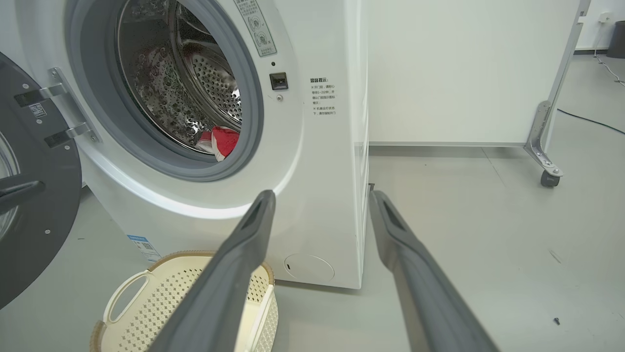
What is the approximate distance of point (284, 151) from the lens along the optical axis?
352 mm

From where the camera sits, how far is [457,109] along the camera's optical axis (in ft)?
2.58

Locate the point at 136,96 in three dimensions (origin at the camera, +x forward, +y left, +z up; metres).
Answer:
(0.447, 0.334, 0.150)

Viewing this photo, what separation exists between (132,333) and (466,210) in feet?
2.72

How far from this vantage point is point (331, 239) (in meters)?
0.42

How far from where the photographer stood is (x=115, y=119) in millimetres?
398

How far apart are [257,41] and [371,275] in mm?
508

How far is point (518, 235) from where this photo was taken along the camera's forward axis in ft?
1.95

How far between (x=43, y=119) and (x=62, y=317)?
512 mm

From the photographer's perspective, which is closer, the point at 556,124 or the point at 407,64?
the point at 407,64

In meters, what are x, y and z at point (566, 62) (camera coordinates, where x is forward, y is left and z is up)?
(0.631, -0.702, 0.313)

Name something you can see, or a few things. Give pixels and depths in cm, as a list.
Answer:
- door [44,205]: 35.0 cm

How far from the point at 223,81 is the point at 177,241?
442mm

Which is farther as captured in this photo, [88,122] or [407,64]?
[407,64]

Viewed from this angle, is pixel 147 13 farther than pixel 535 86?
No

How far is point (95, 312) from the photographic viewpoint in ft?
1.81

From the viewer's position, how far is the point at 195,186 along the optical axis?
0.44 m

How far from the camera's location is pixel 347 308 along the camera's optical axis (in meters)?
0.49
